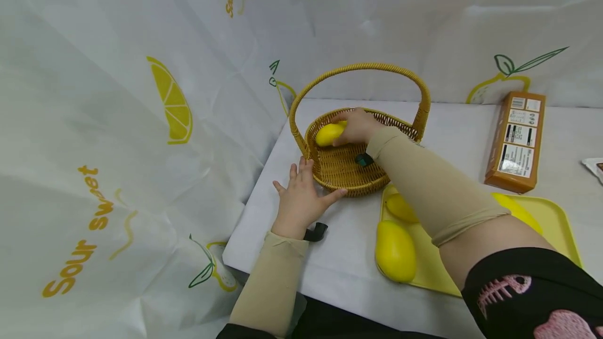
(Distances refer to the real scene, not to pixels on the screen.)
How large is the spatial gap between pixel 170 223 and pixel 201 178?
0.095m

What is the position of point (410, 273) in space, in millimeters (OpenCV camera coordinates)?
(197, 199, 379)

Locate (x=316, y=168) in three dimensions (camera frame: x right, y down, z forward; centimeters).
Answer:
(5.5, -0.4, 57.8)

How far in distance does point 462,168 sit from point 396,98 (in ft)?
0.902

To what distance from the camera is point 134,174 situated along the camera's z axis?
0.912 ft

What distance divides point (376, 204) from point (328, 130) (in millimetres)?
235

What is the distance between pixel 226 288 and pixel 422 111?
571 millimetres

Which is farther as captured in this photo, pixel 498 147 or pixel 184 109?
pixel 498 147

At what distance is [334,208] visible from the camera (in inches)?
20.30

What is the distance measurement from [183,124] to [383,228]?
405mm

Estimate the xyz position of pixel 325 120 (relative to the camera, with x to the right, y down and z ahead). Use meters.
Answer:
(0.078, -0.146, 0.581)

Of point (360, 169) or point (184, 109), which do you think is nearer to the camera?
point (184, 109)

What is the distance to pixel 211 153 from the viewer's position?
0.400 m

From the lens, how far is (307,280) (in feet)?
1.482

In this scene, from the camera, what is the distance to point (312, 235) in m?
0.452

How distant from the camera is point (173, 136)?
31.5 centimetres

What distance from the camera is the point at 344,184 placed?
20.83 inches

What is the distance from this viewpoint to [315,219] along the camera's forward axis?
42.5cm

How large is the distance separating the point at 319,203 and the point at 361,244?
0.458ft

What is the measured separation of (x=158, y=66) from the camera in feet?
0.934
